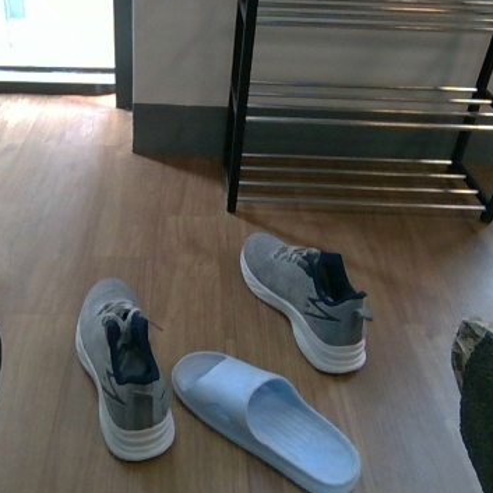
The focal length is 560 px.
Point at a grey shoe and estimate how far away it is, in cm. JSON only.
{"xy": [300, 280], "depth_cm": 75.4}
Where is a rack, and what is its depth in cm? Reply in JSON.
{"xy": [453, 112], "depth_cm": 119.0}
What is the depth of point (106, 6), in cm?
170.0
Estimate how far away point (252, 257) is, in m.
0.835
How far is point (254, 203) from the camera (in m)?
1.065
